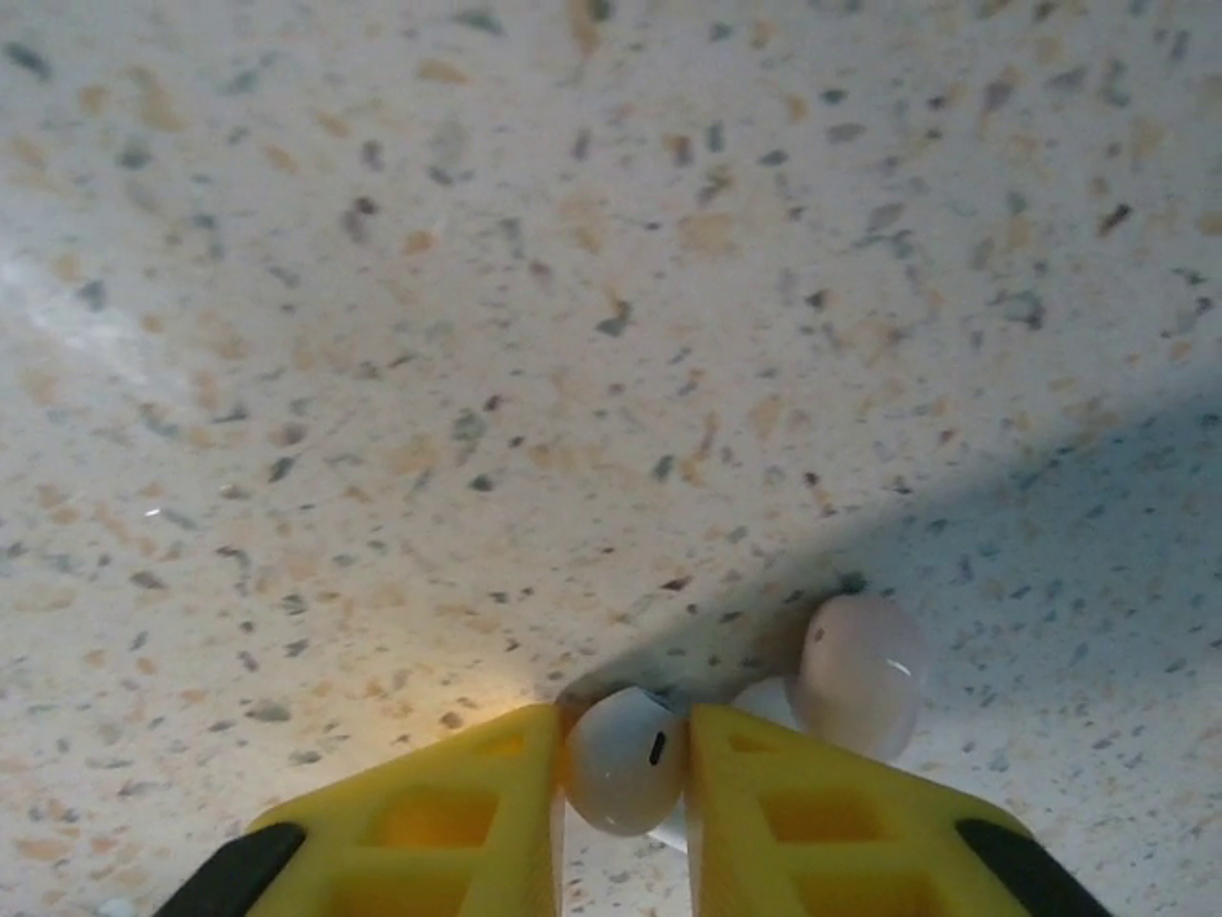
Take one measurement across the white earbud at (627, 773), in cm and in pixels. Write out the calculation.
Real size: about 1.8 cm
Opposite edges: (627, 688), (627, 835)
Size in pixels = 835 - 688 = 147 px
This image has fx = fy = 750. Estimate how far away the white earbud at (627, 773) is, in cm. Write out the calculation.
Distance from the camera = focal length * real size / size in pixels = 750 * 1.8 / 147 = 9.2 cm
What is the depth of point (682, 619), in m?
0.09
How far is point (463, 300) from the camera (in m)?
0.07
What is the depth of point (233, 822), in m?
0.09
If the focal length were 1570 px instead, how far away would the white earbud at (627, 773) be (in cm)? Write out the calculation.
Distance from the camera = focal length * real size / size in pixels = 1570 * 1.8 / 147 = 19.2 cm
